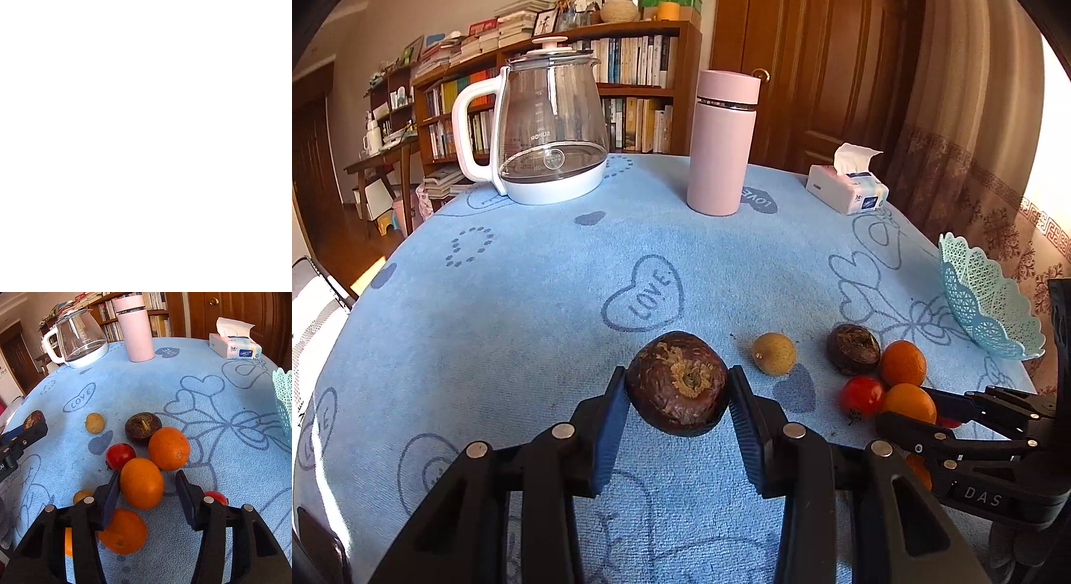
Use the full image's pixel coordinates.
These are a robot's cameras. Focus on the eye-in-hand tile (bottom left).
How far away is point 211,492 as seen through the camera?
96 mm

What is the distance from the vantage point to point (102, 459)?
15.3 centimetres

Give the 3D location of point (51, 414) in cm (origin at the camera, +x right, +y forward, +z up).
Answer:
(-18.8, 22.8, 4.6)

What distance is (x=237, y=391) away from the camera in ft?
0.581

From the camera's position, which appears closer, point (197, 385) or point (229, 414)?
point (229, 414)

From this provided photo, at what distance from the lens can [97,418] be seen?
0.540 ft

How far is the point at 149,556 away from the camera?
8.6 cm

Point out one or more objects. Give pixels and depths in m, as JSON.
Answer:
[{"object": "orange", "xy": [141, 483], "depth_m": 0.098}]

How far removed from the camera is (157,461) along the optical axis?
0.115 m

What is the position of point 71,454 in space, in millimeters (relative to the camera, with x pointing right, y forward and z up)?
(-99, 165, -21)

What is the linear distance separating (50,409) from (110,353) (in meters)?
0.255

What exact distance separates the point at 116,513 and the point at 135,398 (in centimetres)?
16.2

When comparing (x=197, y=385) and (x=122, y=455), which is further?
(x=197, y=385)

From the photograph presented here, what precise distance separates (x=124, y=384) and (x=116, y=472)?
0.576 ft

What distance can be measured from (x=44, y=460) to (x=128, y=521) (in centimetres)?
16.4

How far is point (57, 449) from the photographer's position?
174 millimetres

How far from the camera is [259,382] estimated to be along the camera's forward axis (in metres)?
0.186

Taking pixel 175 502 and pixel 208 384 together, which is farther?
pixel 208 384
